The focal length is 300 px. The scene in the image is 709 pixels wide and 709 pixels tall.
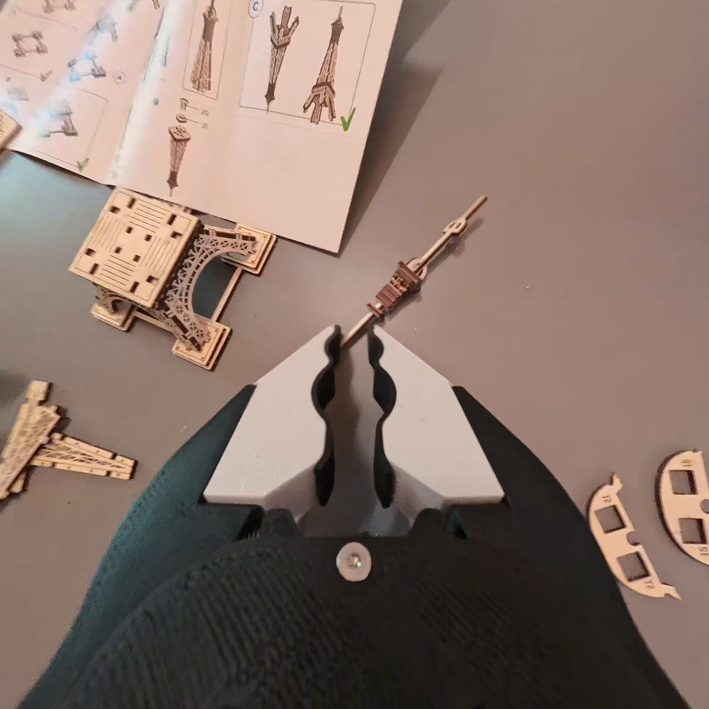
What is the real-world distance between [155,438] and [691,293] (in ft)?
0.908

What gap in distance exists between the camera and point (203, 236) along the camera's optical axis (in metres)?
0.146

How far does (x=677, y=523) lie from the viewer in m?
0.123

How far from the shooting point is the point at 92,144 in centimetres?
19.5

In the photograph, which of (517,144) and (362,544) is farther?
(517,144)

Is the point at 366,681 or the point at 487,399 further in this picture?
the point at 487,399

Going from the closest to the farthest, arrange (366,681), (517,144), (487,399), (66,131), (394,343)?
1. (366,681)
2. (394,343)
3. (487,399)
4. (517,144)
5. (66,131)

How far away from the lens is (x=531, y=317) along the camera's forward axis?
5.82 inches

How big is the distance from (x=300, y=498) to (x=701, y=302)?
0.197 meters

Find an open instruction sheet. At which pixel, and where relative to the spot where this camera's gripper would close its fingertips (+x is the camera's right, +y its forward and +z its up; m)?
(291,169), offset (-0.034, 0.008, 0.085)

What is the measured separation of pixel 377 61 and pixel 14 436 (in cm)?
27.2

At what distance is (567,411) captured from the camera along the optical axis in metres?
0.139

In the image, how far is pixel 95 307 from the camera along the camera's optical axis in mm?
172

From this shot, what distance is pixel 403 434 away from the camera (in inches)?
3.07

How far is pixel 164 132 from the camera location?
6.69 inches

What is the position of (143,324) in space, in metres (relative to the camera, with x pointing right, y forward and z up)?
(-0.123, 0.173, 0.018)

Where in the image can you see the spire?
(406,280)

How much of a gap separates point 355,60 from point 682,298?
7.54 inches

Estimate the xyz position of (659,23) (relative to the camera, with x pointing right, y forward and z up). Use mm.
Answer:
(171, 167, 185)
